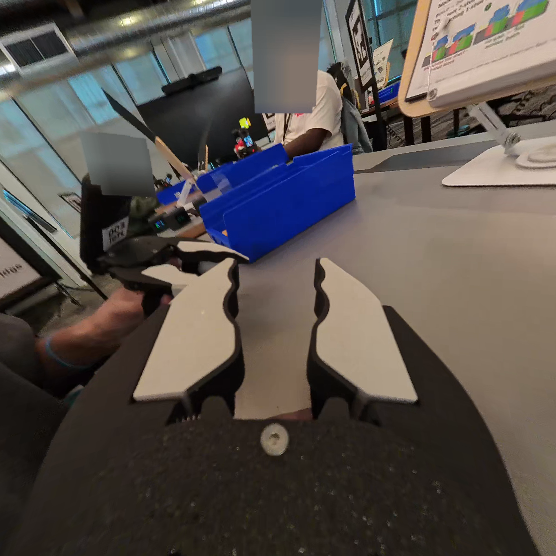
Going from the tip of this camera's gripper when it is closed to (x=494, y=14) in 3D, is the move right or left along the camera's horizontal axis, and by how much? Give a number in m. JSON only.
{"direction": "right", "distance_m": 0.236}

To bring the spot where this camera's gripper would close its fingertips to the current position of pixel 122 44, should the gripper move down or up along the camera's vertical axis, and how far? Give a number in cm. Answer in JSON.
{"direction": "up", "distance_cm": 329.3}

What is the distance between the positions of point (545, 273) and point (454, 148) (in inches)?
17.37

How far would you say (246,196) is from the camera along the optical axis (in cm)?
57.2

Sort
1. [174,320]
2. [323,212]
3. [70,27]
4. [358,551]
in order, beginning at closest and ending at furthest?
[358,551]
[174,320]
[323,212]
[70,27]

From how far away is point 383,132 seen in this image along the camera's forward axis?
1316 mm

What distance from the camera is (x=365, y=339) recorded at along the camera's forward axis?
0.08 metres

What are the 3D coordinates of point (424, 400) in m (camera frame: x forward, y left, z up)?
(0.060, -0.038, -0.032)

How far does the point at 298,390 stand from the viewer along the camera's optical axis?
7.46 inches

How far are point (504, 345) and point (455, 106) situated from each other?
1.013 ft

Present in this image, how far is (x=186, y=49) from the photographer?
153.48 inches

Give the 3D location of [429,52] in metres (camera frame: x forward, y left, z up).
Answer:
(0.317, -0.206, 0.307)

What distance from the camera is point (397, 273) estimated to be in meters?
0.26

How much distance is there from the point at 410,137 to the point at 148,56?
4.45 meters

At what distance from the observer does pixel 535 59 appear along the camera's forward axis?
0.718 feet

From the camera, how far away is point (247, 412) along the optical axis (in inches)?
7.51

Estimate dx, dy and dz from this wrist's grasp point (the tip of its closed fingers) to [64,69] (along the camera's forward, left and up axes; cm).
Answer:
(305.8, 293.4, 285.0)

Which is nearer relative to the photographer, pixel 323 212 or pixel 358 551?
pixel 358 551

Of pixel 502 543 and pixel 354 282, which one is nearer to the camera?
pixel 502 543

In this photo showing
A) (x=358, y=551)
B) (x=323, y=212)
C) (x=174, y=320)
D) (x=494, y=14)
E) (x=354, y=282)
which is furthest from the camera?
(x=323, y=212)

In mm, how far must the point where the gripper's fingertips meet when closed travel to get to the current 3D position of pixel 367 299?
64

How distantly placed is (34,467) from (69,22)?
5.28 m

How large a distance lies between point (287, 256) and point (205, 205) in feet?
0.88

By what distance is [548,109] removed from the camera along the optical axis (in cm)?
211.1

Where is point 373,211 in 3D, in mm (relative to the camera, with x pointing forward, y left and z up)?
(405, -166, 115)

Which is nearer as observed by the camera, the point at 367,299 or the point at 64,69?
the point at 367,299

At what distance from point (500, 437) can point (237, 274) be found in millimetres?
164
